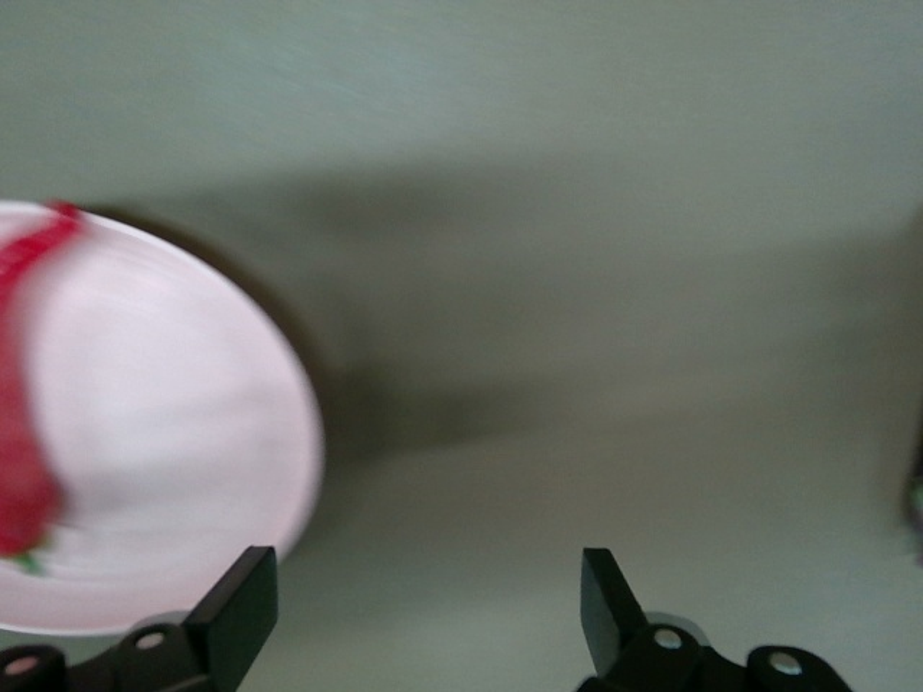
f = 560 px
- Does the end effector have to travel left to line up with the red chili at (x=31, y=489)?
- Yes.
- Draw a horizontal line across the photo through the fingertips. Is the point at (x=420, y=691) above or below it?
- Below.
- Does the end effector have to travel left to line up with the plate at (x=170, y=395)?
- Yes.
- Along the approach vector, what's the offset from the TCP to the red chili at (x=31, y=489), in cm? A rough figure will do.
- About 7 centimetres.
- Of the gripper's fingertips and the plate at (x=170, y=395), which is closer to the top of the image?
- The plate at (x=170, y=395).
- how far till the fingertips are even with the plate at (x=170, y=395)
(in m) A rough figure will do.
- About 0.09 metres.
